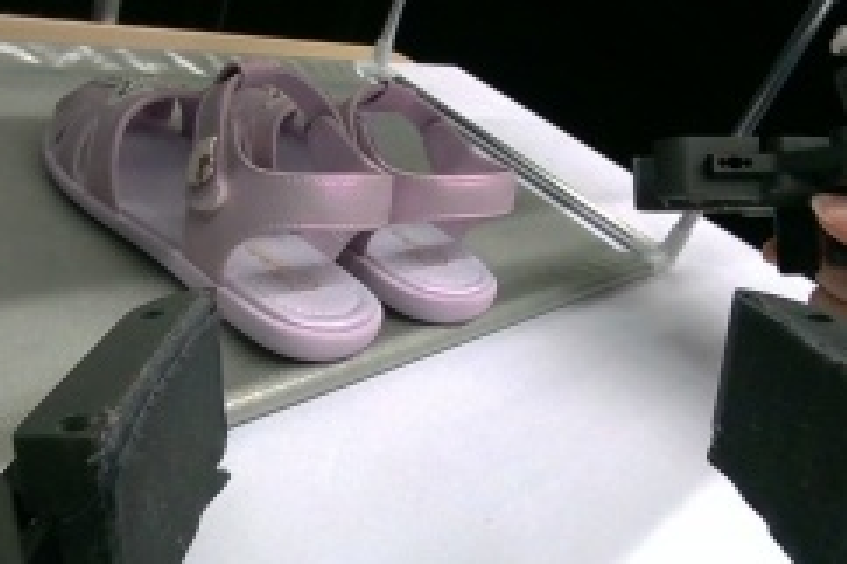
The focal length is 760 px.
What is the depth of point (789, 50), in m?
0.380
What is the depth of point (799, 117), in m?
1.224
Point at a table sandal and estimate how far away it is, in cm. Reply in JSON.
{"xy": [166, 159], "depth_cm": 32.1}
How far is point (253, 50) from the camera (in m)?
0.507
